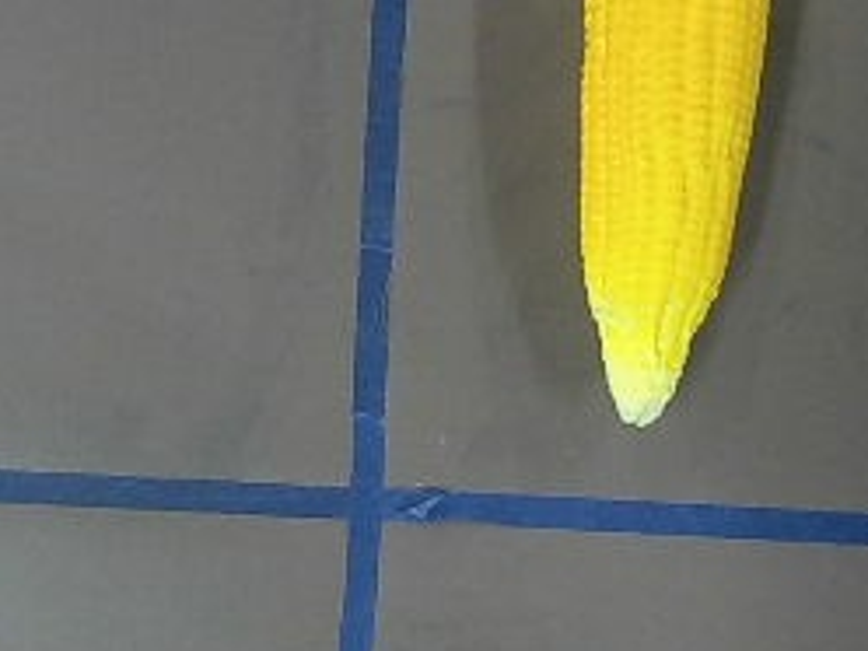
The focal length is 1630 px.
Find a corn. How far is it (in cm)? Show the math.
Position in the image: (677, 57)
Edge pixels: (582, 67), (764, 79)
Span in pixels = √((764 − 582)² + (79 − 67)²) = 182 px
True span ≈ 4.9 cm
Depth = focal length × true span ÷ span in pixels = 1630 × 4.9 ÷ 182 = 43.9 cm
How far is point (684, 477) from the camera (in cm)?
49.2
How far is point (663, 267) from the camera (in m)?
0.445
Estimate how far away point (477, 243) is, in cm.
48.3
